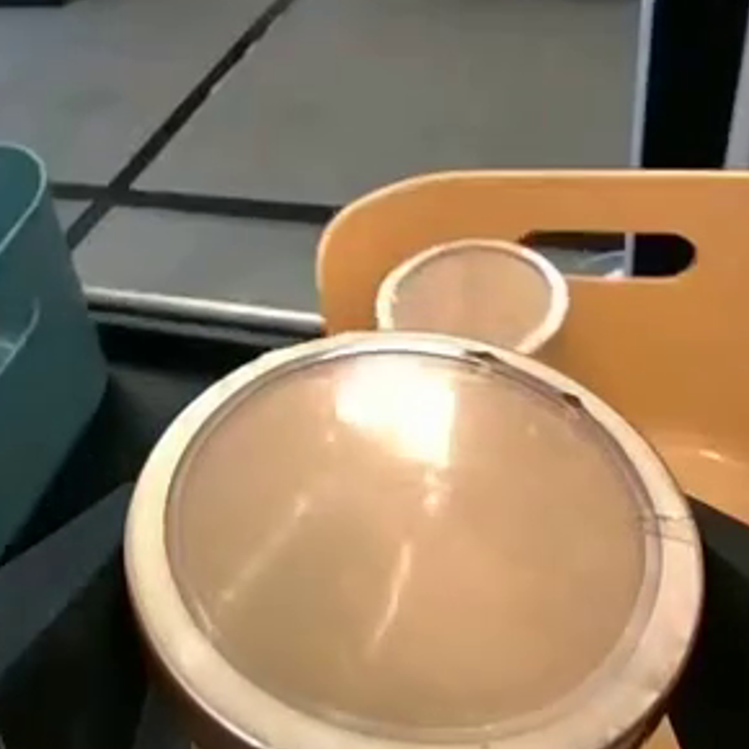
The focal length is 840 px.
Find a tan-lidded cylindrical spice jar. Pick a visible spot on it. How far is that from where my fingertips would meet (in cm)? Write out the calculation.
Where the fingertips would meet: at (414, 532), depth ≈ 10.9 cm
Tan-lidded cylindrical spice jar: at (417, 569), depth ≈ 8.1 cm
Forward = object depth - fingertip depth = 8.1 - 10.9 = -2.8 cm
Right of the fingertips ≈ -0.2 cm
Down from the fingertips ≈ -0.1 cm
Distance = √(forward² + right² + down²) = √((-2.8)² + (-0.2)² + (-0.1)²) = 2.8 cm
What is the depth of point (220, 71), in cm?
276.1
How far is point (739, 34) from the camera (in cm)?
105.1
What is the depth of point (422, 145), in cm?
218.3
